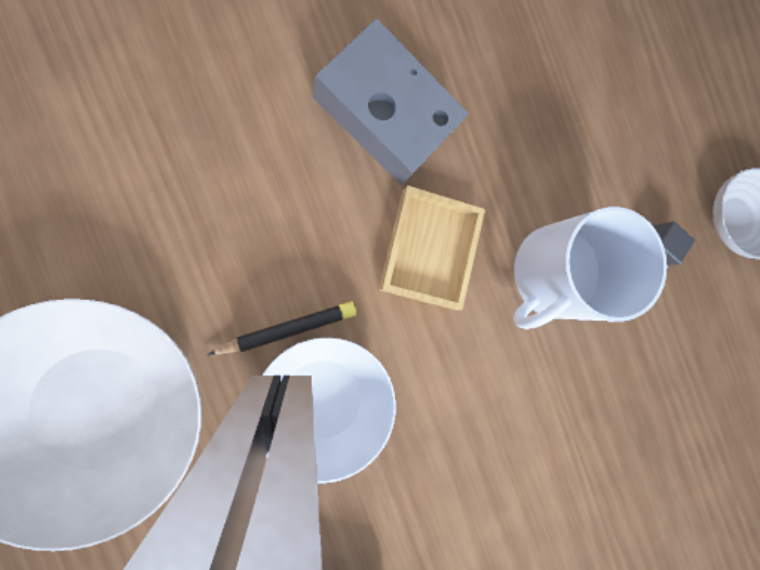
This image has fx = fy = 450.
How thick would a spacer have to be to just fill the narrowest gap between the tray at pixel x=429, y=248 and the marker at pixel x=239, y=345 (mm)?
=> 27 mm
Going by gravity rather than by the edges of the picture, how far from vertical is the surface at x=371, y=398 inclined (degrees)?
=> 44 degrees
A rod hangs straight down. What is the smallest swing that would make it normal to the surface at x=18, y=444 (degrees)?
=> 29 degrees
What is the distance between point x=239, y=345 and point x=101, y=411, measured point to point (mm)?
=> 118 mm
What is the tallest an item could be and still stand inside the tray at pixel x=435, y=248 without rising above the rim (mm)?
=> 14 mm
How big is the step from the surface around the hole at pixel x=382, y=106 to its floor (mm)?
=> 15 mm
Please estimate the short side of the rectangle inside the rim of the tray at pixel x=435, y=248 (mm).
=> 64 mm
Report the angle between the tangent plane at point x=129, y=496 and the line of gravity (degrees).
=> 48 degrees
